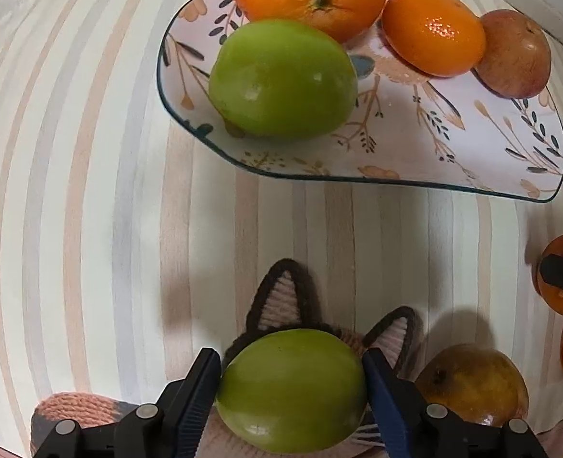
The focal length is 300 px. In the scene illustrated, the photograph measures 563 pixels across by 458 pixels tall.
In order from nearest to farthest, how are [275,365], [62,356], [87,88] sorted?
[275,365] → [62,356] → [87,88]

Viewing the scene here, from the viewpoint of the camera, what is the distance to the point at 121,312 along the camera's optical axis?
128mm

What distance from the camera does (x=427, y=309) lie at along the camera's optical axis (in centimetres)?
13.8

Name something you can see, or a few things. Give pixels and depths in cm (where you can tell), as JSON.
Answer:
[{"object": "green fruit", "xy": [292, 389], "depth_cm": 8.6}, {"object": "floral plate", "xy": [453, 141], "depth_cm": 14.6}, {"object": "red apple", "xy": [514, 60]}, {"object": "yellow-brown fruit", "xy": [472, 389], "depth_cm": 9.0}]

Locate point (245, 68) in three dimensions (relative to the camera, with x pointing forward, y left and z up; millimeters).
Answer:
(90, 12, 55)

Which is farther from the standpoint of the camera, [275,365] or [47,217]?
[47,217]

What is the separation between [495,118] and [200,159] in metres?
0.189

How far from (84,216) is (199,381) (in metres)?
0.110

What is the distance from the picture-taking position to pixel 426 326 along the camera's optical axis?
137 mm

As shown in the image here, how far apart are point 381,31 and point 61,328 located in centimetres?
26.3

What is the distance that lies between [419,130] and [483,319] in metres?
0.116

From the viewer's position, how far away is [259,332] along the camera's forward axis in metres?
0.132

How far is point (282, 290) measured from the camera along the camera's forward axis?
13.5 centimetres

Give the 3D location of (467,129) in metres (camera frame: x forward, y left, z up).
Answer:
(0.149, -0.112, 0.066)

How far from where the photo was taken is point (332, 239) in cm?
14.0

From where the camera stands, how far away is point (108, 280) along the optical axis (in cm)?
13.0

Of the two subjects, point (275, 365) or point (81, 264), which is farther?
point (81, 264)

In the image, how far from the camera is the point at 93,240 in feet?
0.434
